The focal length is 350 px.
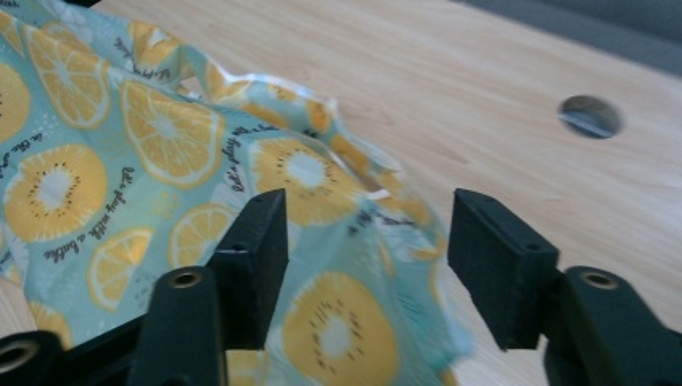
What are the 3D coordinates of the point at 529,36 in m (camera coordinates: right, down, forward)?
(0.192, -0.158, 0.352)

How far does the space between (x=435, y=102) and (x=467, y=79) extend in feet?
0.140

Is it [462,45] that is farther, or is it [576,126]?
[462,45]

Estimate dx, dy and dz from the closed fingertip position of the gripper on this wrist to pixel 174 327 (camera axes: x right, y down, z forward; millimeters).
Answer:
(-35, 15, -57)

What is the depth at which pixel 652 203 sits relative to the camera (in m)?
0.252

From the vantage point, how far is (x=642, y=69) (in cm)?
31.7

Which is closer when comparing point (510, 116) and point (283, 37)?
point (510, 116)

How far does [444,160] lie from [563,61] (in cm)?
16.7

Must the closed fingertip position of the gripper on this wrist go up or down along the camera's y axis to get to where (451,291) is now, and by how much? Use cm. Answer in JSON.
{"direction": "down", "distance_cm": 5.9}

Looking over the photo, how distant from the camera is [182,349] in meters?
0.051

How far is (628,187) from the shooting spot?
0.260 meters

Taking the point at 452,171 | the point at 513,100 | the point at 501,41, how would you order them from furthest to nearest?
the point at 501,41
the point at 513,100
the point at 452,171

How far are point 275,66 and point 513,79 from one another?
23.0 centimetres

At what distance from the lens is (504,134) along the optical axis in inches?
11.51

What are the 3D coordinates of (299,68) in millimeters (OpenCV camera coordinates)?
(-41, -125, 352)

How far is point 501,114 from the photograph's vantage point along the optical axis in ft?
0.994

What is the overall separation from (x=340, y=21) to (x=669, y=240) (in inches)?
13.76

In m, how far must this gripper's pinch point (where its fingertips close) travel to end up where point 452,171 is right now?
0.186

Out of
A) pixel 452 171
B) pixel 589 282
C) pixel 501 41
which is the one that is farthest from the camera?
pixel 501 41

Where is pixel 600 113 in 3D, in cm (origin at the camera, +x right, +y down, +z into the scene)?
(22.5, -6.8, 29.9)

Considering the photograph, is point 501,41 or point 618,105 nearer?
point 618,105

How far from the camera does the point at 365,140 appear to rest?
299mm

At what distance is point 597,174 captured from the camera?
26.7cm

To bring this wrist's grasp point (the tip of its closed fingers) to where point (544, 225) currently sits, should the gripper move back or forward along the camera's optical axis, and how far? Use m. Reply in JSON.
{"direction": "forward", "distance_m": 0.137}

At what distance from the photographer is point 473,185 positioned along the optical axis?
0.270 meters

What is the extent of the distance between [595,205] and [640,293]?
0.211ft

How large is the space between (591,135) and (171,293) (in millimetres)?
332
